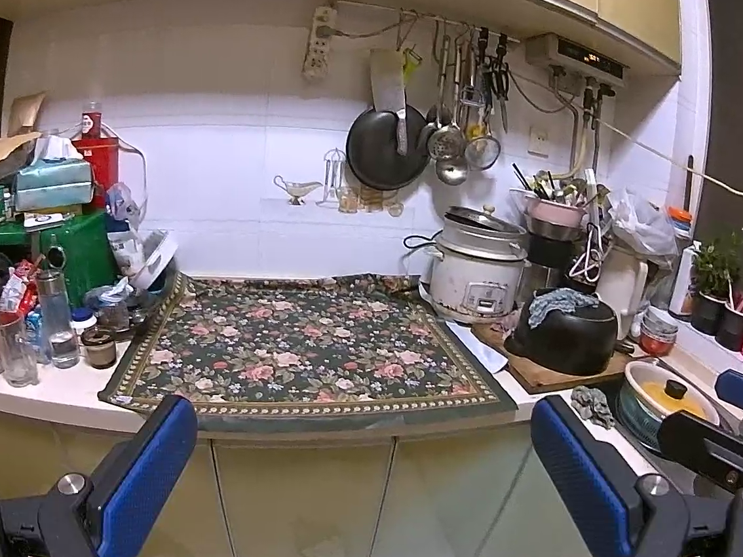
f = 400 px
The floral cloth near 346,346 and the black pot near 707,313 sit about 1014mm from each other.
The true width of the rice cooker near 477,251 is 239mm.
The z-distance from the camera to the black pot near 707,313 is 829mm.
